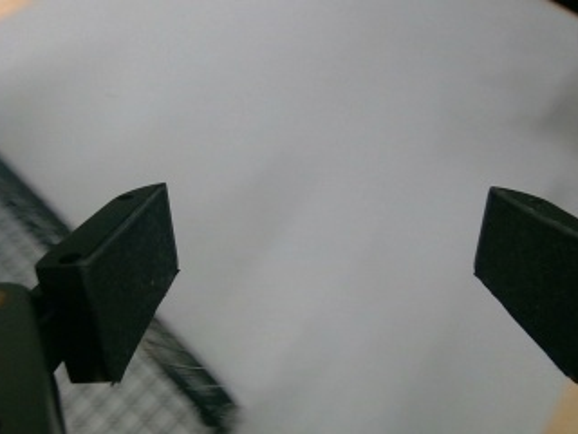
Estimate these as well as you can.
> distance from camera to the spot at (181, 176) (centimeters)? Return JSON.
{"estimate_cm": 28.2}
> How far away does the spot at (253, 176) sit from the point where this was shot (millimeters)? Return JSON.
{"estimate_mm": 283}
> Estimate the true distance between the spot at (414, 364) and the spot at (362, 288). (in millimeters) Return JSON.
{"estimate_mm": 55}
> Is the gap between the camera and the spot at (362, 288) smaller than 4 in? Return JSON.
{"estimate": false}
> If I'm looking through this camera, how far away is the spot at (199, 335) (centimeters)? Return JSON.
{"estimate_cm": 24.0}
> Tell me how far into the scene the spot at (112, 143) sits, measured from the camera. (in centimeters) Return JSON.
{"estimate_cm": 29.2}
